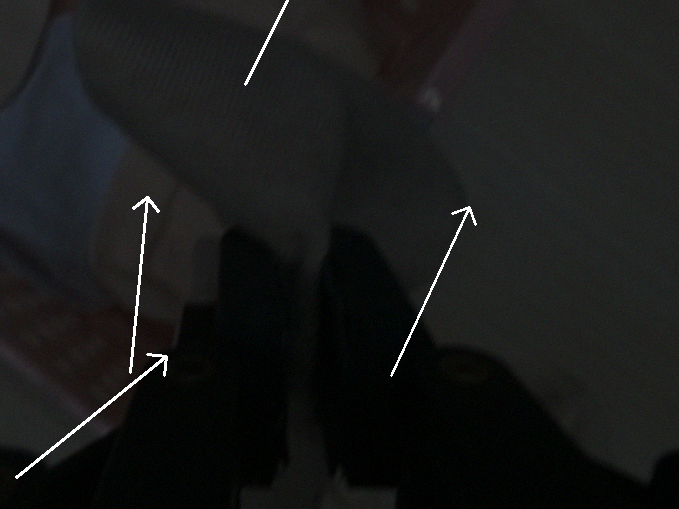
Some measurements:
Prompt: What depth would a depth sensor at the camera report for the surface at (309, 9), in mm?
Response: ~267 mm

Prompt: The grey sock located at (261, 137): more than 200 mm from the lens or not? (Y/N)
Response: N

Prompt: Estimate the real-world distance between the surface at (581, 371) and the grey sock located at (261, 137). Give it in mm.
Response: ~255 mm

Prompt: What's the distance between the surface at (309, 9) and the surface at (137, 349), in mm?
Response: ~166 mm

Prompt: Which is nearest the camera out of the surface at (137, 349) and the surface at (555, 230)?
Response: the surface at (137, 349)

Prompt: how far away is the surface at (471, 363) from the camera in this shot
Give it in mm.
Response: ~76 mm

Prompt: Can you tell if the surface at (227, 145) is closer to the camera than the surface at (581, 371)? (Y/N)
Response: Y

